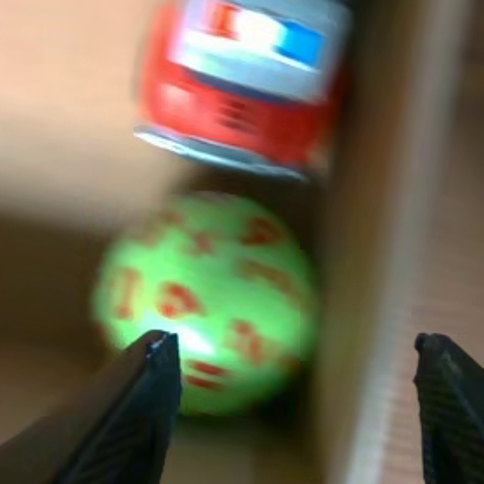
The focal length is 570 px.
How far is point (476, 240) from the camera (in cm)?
22.8
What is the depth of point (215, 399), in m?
0.16
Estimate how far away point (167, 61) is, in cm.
16.0
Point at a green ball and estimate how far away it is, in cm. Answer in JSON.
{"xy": [205, 271], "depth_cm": 15.8}
